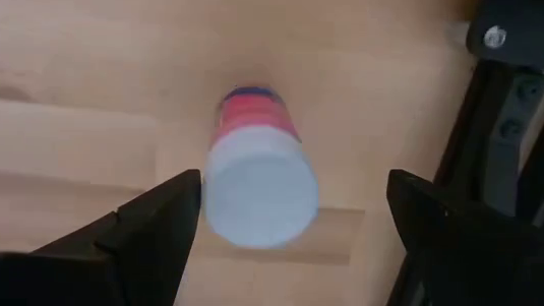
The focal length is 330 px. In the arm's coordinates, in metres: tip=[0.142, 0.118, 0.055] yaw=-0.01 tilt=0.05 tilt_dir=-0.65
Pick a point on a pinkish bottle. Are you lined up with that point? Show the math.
Pinkish bottle: pixel (257, 179)
Going straight down, the gripper lands at: (299, 181)
Error right in the image ≈ -0.013 m
Error up in the image ≈ 0.004 m
Image right, in the arm's axes = (cos(yaw), sin(yaw)) = (cos(-0.01), sin(-0.01)) = (1.000, -0.010)
Image up, in the arm's axes = (-sin(yaw), cos(yaw)) = (0.010, 1.000)
Move = error right × image right + error up × image up = -0.013 × (1.000, -0.010) + 0.004 × (0.010, 1.000) = (-0.013, 0.004) m
New position = tip + move = (0.142, 0.118) + (-0.013, 0.004) = (0.129, 0.122) m
Distance to move = √((-0.013)² + 0.004²) = 0.014 m
Lined up (within 0.02 m)? 0.014 < 0.02, so yes
